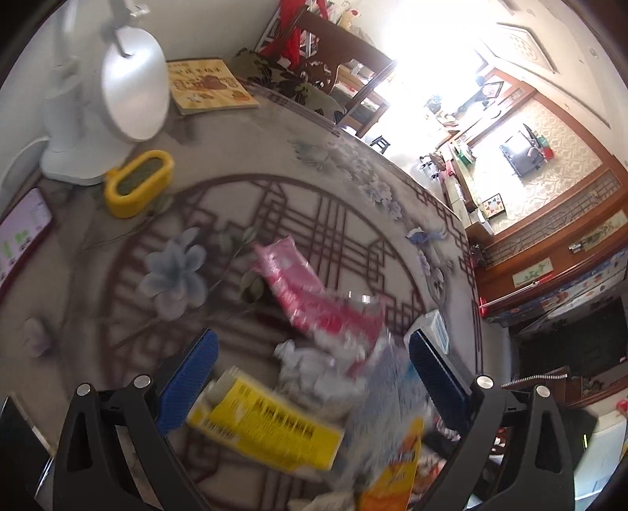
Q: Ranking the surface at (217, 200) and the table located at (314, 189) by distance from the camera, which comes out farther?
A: The table located at (314, 189).
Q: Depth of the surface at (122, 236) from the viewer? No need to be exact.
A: 19 cm.
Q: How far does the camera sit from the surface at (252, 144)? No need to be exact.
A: 33 cm.
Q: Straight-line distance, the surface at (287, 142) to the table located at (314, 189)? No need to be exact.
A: 10 cm.
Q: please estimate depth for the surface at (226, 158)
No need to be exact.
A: 29 cm.
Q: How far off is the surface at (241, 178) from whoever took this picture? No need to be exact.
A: 29 cm.
